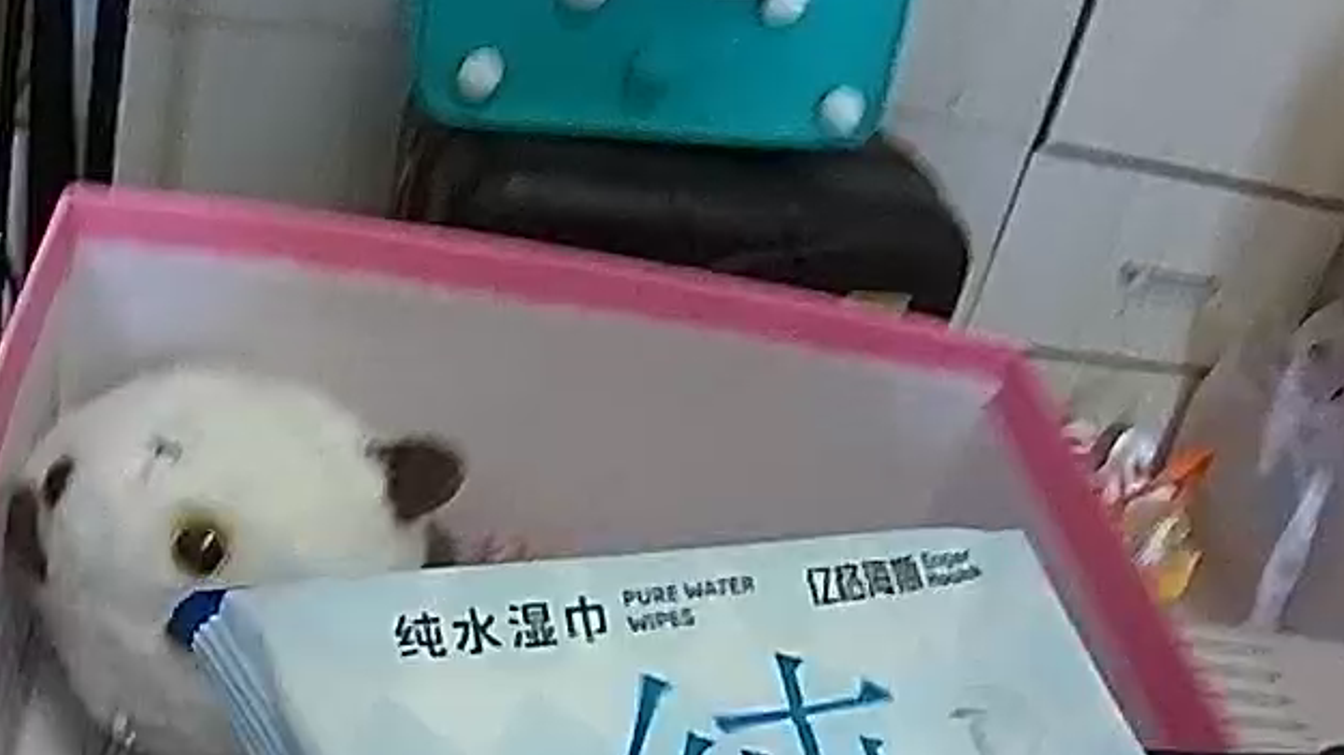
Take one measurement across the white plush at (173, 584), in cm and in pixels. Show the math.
Real size ≈ 7.1 cm
Opposite edges: (81, 699), (325, 396)
Apparent size = sqrt((325 - 81)^2 + (699 - 396)^2) = 389 px
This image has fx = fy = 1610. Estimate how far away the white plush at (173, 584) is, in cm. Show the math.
Depth = focal length * real size / apparent size = 1610 * 7.1 / 389 = 29.4 cm
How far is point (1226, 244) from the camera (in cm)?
126.7
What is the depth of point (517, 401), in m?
0.328
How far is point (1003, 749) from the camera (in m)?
0.196
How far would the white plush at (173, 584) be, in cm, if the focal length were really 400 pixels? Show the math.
Depth = focal length * real size / apparent size = 400 * 7.1 / 389 = 7.3 cm
